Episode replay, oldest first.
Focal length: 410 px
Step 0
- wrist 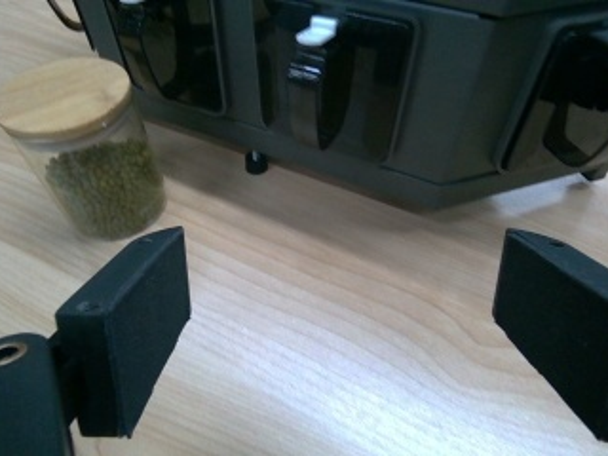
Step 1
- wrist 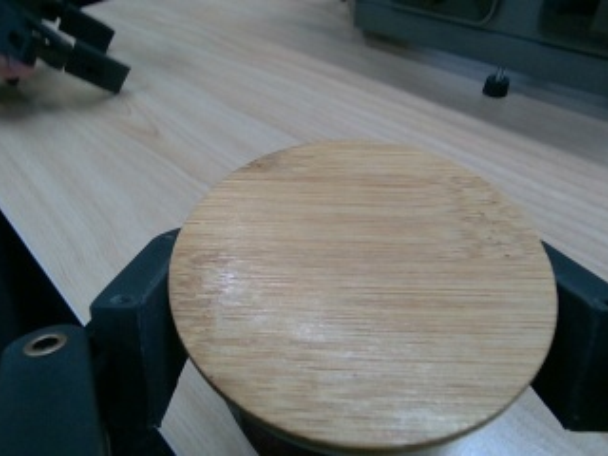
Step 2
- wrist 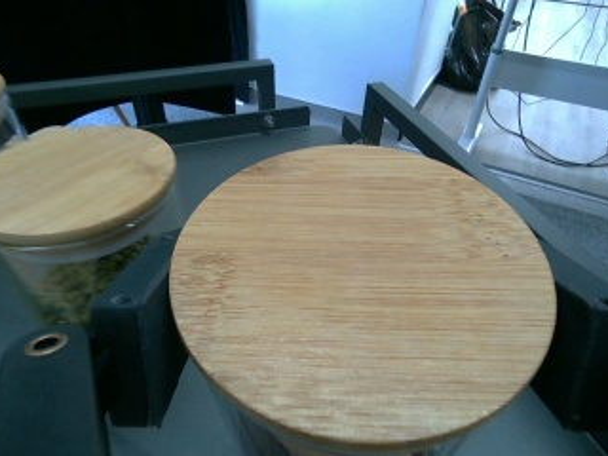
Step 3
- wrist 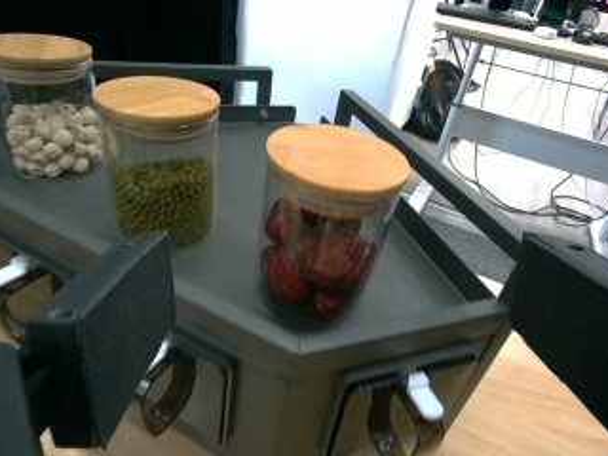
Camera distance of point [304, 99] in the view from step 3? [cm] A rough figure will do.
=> 185 cm
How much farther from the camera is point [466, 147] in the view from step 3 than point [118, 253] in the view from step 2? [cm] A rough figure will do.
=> 215 cm
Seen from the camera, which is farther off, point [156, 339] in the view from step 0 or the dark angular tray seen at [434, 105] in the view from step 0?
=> The dark angular tray seen at [434, 105] in the view from step 0
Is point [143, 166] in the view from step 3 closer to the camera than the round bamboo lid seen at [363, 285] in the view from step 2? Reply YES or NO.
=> NO
